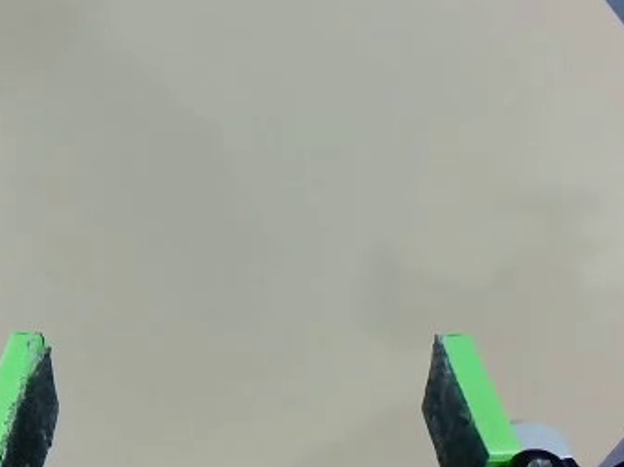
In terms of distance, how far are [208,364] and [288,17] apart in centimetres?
26.0

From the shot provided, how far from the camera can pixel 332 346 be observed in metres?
0.474

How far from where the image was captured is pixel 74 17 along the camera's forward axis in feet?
1.442

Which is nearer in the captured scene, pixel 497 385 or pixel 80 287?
pixel 80 287

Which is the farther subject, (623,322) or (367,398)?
(623,322)

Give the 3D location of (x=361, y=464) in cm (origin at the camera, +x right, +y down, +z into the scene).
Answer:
(3.9, 17.1, 47.5)

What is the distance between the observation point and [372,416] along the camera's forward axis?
477mm

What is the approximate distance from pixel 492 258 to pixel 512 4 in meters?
0.208

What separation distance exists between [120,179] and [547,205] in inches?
12.86

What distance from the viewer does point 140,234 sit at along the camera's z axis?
453 millimetres

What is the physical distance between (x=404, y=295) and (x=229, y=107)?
7.31 inches

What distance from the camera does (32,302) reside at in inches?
17.26

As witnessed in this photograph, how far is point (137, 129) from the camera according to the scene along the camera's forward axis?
45.5 cm

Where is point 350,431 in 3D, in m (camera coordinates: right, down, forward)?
(0.030, 0.145, 0.474)

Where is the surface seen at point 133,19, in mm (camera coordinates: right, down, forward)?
(-127, -153, 447)

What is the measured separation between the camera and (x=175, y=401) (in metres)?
0.454

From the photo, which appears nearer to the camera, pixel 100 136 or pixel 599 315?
pixel 100 136

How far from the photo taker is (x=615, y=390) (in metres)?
0.515

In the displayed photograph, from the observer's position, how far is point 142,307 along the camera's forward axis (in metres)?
0.452

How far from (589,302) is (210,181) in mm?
317

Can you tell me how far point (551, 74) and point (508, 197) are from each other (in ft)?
0.367
